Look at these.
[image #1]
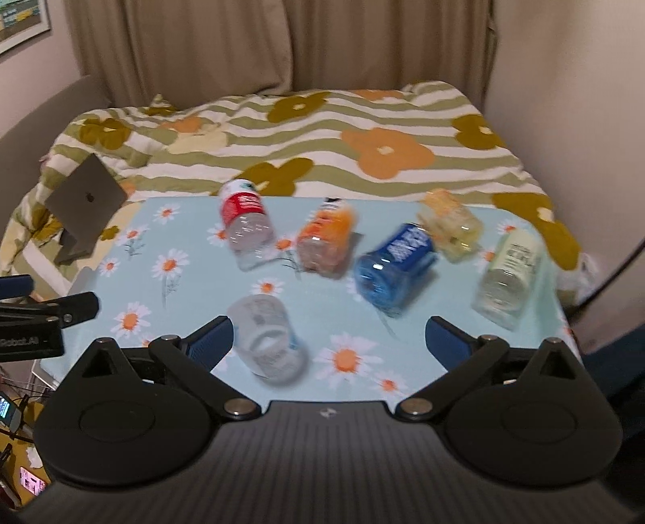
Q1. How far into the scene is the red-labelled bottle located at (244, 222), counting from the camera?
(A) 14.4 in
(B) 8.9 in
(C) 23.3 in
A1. A

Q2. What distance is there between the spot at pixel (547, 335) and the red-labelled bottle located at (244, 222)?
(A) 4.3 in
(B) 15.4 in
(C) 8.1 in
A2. B

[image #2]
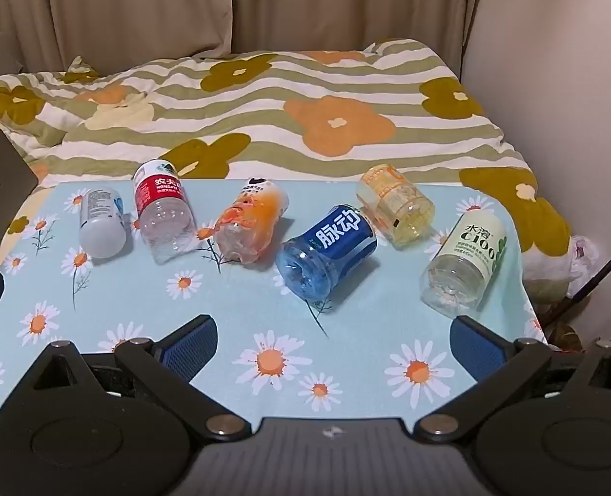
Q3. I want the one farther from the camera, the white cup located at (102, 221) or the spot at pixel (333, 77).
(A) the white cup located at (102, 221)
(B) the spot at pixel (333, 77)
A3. B

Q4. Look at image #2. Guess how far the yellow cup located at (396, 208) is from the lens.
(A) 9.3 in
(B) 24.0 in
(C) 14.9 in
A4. C

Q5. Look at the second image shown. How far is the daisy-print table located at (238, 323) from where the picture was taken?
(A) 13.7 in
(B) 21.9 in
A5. A

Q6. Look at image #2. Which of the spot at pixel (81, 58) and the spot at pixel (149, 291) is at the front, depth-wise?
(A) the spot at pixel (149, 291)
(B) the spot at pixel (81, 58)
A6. A

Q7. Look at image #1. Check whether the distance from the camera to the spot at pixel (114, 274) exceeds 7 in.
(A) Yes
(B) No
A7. A

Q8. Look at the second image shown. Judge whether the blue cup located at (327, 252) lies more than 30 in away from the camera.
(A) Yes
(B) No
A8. B

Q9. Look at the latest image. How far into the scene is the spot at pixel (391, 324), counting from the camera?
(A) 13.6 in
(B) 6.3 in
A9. A

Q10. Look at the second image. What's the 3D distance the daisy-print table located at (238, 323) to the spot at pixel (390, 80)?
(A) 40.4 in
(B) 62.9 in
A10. A

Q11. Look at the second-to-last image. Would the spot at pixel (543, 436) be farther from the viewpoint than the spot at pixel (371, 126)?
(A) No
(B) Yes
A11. A

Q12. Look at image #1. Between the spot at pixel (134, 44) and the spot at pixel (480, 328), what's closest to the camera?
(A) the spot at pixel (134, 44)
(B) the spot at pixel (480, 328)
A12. B

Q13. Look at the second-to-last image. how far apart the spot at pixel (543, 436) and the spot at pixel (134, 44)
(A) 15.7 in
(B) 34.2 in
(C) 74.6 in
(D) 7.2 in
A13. C

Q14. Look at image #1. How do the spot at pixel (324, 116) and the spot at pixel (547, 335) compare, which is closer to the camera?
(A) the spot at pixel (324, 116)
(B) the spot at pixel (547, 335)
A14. B

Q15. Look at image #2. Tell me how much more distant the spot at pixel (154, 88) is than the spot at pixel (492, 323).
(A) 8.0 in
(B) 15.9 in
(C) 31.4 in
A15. C

